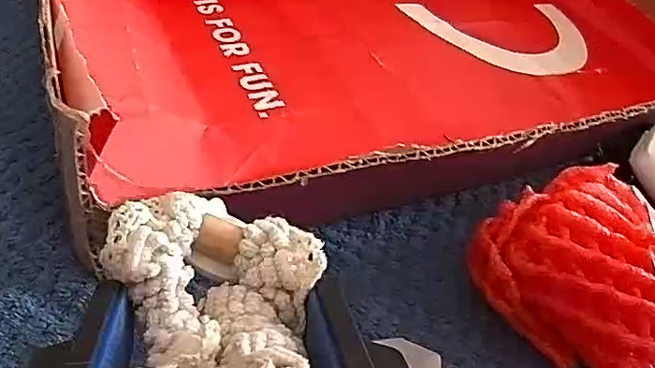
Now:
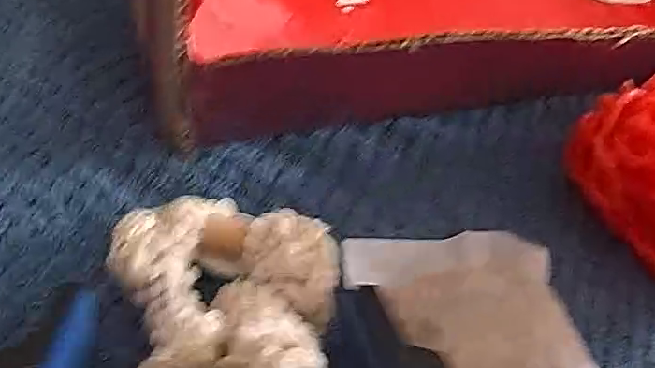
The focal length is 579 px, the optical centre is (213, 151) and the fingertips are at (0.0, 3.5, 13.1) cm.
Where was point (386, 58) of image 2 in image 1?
[280, 190]
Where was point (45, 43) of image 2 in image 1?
out of view
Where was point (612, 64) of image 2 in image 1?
[523, 161]
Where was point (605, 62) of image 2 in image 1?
[515, 161]
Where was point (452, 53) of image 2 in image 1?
[345, 179]
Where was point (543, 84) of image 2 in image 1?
[451, 185]
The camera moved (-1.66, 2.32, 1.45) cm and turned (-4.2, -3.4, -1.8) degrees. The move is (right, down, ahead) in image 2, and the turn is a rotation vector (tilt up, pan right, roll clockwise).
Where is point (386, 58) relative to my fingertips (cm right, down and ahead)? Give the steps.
Match in image 1: (280, 190)
Lens distortion: small
Without the rotation = (280, 190) rotated by (4.2, 3.4, 1.8) degrees = (314, 150)
Disparity in y = 150 - 58 = 92 px
Pixels from centre = 150 - 151 = -1 px
Depth = (focal length * move down - pixels from centre * move ahead) / disparity = (579 * 2.32 - (-1) * 1.45) / 92 = (1343.28 - (-1.45)) / 92 = 1344.73 / 92 = 14.6 cm
Right of the camera: about 4.6 cm
Down from the camera: about -2.4 cm
From the fingertips = (right, down, depth) - fingertips = (4.6, -2.4, 14.6) - (0.0, 3.5, 13.1) = (4.6, -5.9, 1.5) cm
Is that point where the fingertips would close? no
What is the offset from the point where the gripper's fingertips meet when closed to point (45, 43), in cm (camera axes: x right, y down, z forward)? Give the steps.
Match in image 1: out of view, so can't triangulate
Estimated depth: about 19.3 cm
Right of the camera: about -5.8 cm
Down from the camera: about -3.8 cm
From the fingertips = (right, down, depth) - fingertips = (-5.8, -3.8, 19.3) - (0.0, 3.5, 13.1) = (-5.8, -7.3, 6.2) cm
Is that point where the fingertips would close? no
